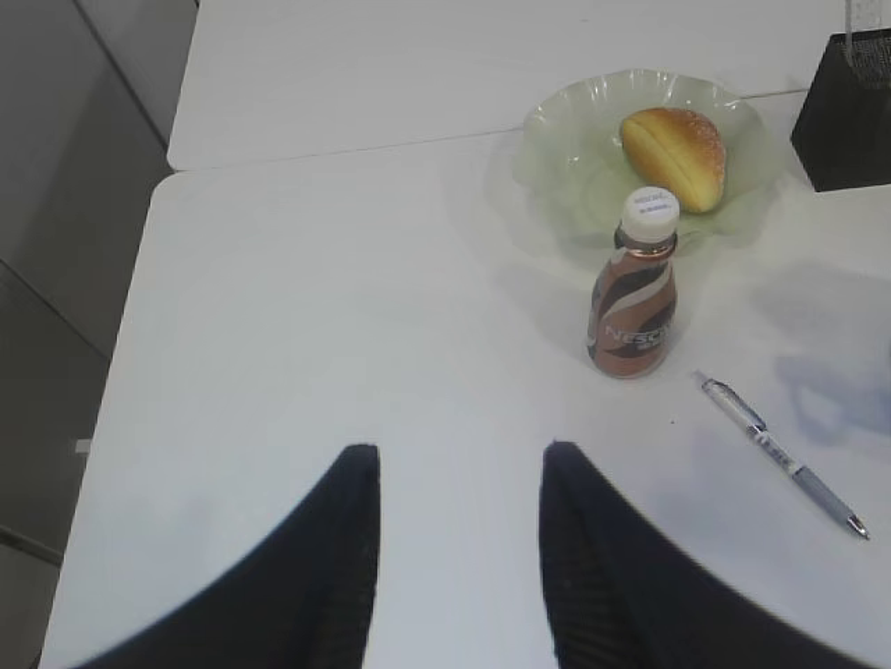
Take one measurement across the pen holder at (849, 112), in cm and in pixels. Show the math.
Physical span ~ 12.5 cm
Opposite edges: (840, 34), (840, 188)
Apparent span = 188 - 34 = 154 px
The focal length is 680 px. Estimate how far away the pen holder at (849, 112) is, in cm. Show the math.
Distance = focal length * physical span / apparent span = 680 * 12.5 / 154 = 55.2 cm
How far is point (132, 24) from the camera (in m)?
1.220
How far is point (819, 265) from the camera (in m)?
0.556
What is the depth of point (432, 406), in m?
0.523
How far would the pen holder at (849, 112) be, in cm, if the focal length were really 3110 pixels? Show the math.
Distance = focal length * physical span / apparent span = 3110 * 12.5 / 154 = 252.4 cm
